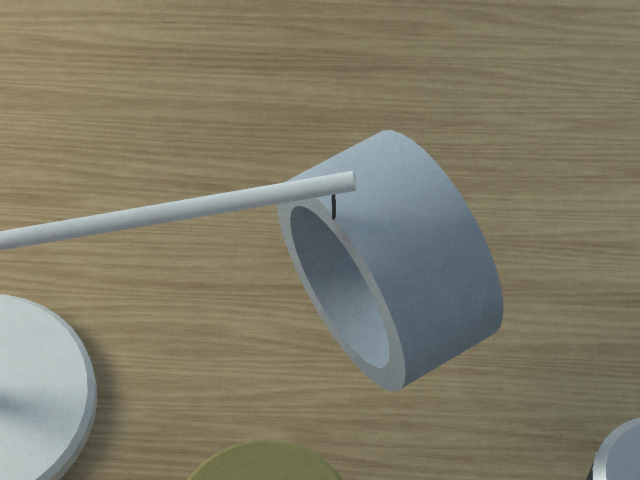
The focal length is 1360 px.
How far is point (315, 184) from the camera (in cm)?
50.2
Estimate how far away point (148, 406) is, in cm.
65.9
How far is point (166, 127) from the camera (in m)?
0.750
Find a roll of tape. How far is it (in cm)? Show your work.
Position in the image: (398, 260)
Opposite edges: (336, 155), (448, 360)
Apparent span = √((448 − 336)² + (360 − 155)²) = 234 px
Actual span ≈ 9.5 cm
Depth = focal length × actual span ÷ apparent span = 1360 × 9.5 ÷ 234 = 55.2 cm
